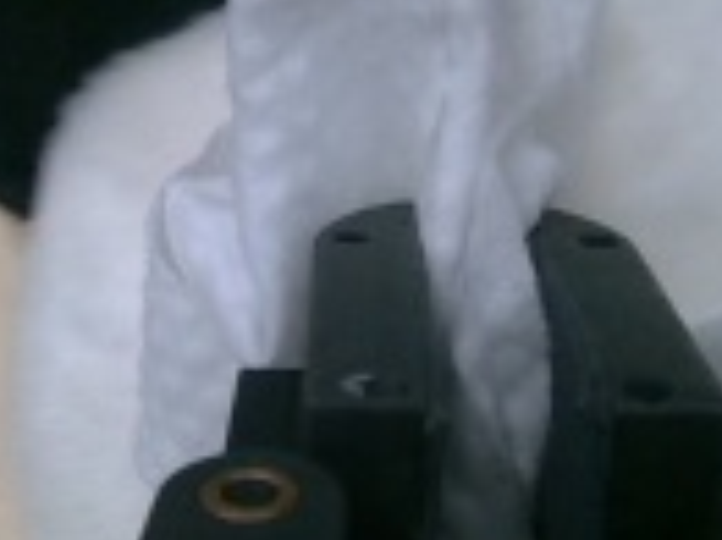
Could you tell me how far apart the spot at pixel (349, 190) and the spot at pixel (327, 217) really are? They're about 0.3 cm apart.
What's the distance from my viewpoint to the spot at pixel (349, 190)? Close to 10.7 cm.
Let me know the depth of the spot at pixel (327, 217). Approximately 10.6 cm.
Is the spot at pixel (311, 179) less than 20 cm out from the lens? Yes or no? Yes
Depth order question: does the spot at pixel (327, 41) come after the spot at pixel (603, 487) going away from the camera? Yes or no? Yes
